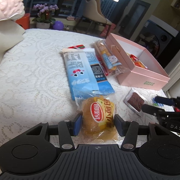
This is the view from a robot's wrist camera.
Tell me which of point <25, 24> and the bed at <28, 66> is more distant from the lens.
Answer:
Point <25, 24> is the farther one.
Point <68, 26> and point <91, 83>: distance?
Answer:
approx 198.7 centimeters
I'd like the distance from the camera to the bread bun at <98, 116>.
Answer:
About 12.7 centimeters.
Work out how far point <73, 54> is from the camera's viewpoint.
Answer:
That's 23.8 centimeters.
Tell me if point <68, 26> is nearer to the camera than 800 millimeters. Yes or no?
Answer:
no
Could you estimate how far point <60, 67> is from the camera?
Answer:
It's 22.7 centimeters away.
